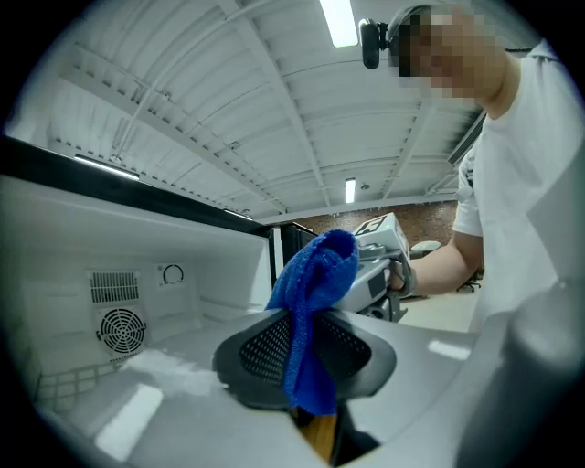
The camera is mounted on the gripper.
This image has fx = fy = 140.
How far does the camera sit from the surface at column 374, row 186 (cm)? No need to be exact. -> 318 centimeters.
Estimate the depth separation of the surface at column 383, row 148 relative to the surface at column 358, row 234. (Unit: cm) No need to be exact. -> 172 centimeters.
How far is it from the surface at column 383, row 148 over to the surface at column 356, row 310 (cm)? No need to be exact. -> 283 centimeters.
the surface at column 356, row 310 further than 27 centimeters from cam -> No.
